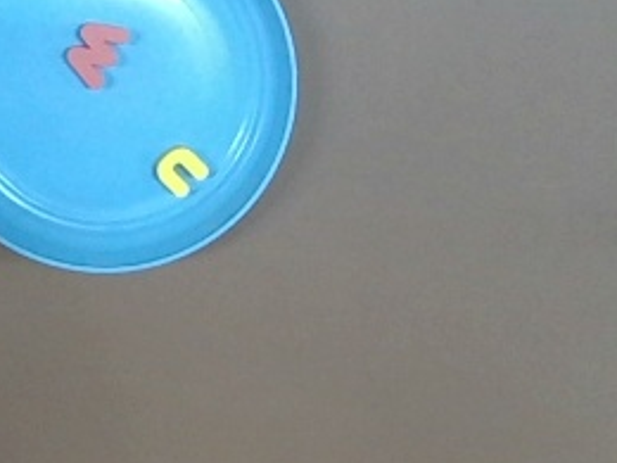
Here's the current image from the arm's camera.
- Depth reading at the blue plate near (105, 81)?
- The depth is 474 mm.
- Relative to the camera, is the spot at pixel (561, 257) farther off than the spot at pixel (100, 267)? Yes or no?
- Yes.
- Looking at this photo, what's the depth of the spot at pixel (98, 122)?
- The camera is 481 mm from the spot at pixel (98, 122).
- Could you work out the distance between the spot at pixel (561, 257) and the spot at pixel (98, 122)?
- 286 mm or so.
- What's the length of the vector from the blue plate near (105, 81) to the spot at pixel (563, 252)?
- Close to 289 mm.
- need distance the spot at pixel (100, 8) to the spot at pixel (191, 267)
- My estimate is 155 mm.
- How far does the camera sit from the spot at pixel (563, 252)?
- It's roughly 572 mm from the lens.
